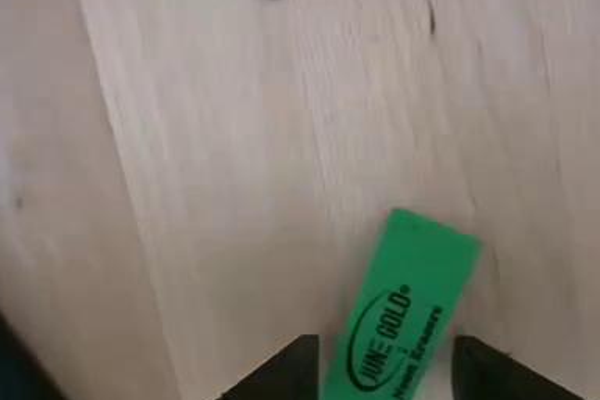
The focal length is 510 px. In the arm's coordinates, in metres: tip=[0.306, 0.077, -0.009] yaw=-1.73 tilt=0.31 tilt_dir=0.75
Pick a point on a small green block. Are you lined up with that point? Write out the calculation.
Small green block: at (400, 328)
Where the gripper would land: (389, 359)
Offset right in the image ~ 0.004 m
Offset up in the image ~ 0.010 m
Image right, in the arm's axes = (cos(yaw), sin(yaw)) = (cos(-1.73), sin(-1.73)) = (-0.159, -0.987)
Image up, in the arm's axes = (-sin(yaw), cos(yaw)) = (0.987, -0.159)
Move = offset right * image right + offset up * image up = 0.004 * (-0.159, -0.987) + 0.010 * (0.987, -0.159) = (0.009, -0.006) m
New position = tip + move = (0.306, 0.077) + (0.009, -0.006) = (0.315, 0.071) m
Distance to move = sqrt(0.009**2 + (-0.006)**2) = 0.011 m
Lined up (within 0.02 m)? 0.011 < 0.02, so yes
